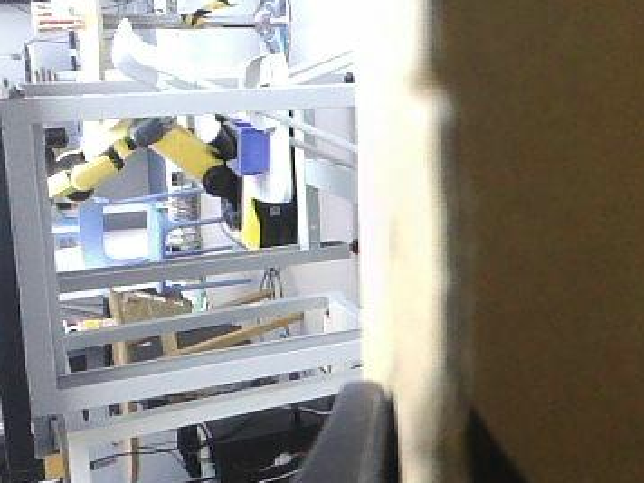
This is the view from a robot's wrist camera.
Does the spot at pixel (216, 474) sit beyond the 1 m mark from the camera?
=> Yes.
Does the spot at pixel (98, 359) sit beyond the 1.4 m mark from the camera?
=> Yes.
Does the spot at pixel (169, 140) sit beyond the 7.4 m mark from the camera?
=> No.
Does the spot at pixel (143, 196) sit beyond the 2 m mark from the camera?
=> Yes.
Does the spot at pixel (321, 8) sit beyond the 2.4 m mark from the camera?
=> Yes.
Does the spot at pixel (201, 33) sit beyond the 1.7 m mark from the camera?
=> Yes.
